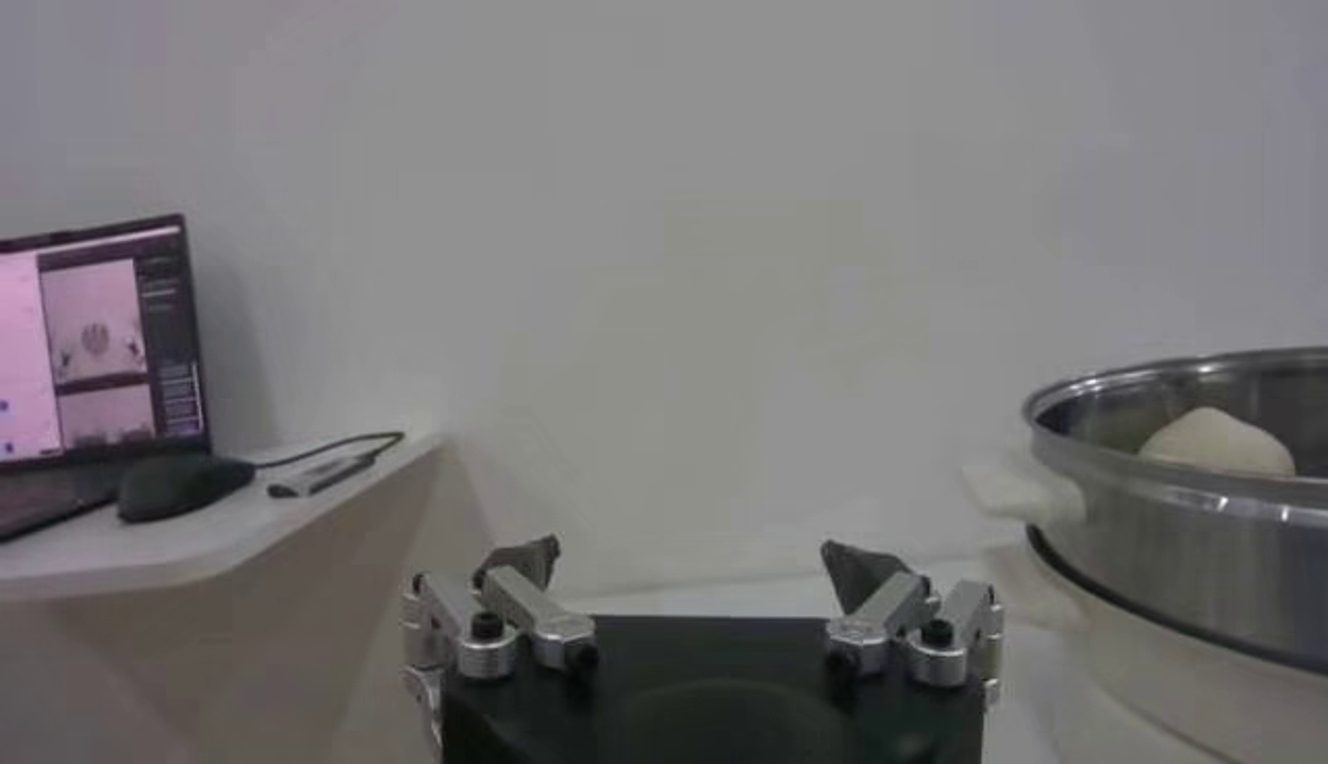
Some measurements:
Q1. The handle at (1017, 488) or the computer mouse, farther from camera?
A1. the computer mouse

Q2. I'm about to grab the handle at (1017, 488). How wide is it in centimetres?
A2. approx. 6.3 centimeters

